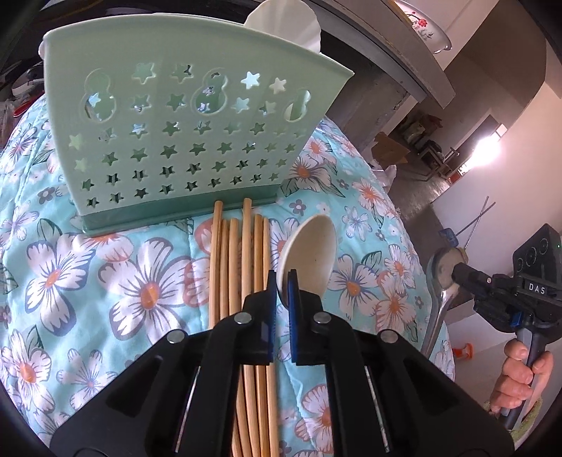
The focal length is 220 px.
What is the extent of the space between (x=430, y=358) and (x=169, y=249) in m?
0.306

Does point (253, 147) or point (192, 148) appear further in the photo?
point (253, 147)

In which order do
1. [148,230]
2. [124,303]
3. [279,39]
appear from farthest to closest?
[148,230]
[124,303]
[279,39]

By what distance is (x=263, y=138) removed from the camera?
141 millimetres

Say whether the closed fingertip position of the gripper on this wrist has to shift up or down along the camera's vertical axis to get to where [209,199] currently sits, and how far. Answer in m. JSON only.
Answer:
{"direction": "up", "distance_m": 0.054}

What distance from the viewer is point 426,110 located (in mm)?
3239

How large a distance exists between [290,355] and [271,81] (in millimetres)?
178

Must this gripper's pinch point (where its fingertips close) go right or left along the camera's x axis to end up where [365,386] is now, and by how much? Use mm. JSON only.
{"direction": "right", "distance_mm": 23}

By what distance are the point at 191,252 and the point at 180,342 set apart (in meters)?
0.091

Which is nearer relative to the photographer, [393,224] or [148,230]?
[148,230]

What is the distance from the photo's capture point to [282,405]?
111 mm

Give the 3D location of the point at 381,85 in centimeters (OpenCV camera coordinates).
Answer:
(23.0, -31.8, 38.6)

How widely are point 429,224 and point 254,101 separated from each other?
2291 millimetres

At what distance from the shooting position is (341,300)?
0.580 ft

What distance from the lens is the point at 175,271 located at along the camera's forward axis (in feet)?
0.428

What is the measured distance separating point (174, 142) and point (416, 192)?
2573 mm

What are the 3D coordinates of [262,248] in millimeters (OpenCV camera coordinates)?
(-16, 20, 171)

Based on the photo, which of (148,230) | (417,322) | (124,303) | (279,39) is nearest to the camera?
(279,39)

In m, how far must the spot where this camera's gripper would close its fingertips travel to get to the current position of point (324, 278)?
0.037

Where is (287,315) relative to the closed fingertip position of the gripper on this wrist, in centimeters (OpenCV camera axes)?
(0.4, 3.3, 1.8)

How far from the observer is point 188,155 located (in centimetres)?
12.0

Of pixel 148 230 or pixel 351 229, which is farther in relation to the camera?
pixel 351 229

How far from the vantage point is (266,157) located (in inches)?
6.32

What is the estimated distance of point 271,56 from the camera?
0.087 m

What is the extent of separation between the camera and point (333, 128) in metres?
0.389

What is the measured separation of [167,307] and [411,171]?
122.42 inches

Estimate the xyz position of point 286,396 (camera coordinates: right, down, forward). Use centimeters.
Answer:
(0.3, 12.2, 11.6)
